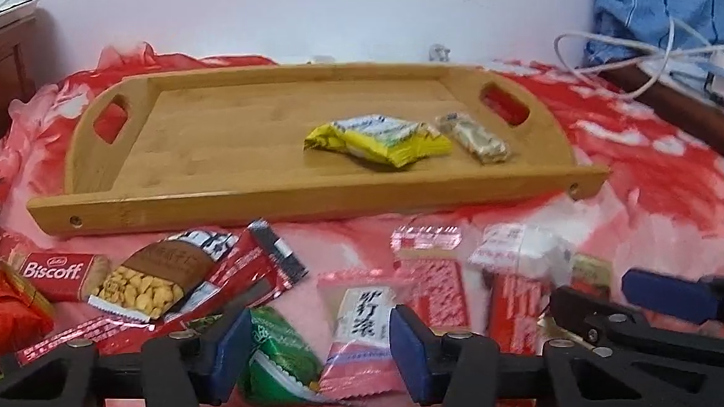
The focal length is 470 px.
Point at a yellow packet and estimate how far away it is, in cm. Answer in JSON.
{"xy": [379, 140], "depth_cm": 29.8}
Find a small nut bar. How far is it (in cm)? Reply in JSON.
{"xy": [472, 137], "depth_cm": 33.5}
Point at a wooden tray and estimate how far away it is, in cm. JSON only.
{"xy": [228, 193], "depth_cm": 25.5}
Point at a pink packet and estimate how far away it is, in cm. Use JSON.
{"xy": [359, 331], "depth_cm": 18.3}
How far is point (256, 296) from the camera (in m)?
0.218
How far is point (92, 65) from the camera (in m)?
0.660
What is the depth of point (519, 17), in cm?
72.8
